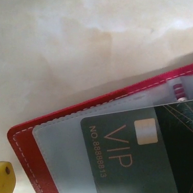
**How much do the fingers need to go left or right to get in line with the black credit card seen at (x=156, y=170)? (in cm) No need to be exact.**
right by 2

